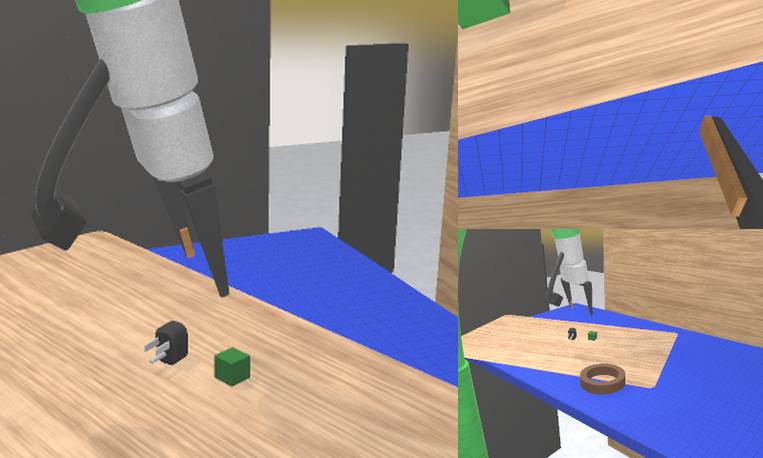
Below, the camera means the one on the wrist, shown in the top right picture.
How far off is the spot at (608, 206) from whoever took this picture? It's 62.4 centimetres away.
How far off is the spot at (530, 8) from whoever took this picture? It's 20.5 centimetres away.
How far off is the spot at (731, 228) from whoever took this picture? It's 64.2 centimetres away.
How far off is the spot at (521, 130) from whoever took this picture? It's 30.4 centimetres away.
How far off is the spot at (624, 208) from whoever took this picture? It's 62.8 centimetres away.
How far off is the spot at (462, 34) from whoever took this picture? It's 21.0 centimetres away.
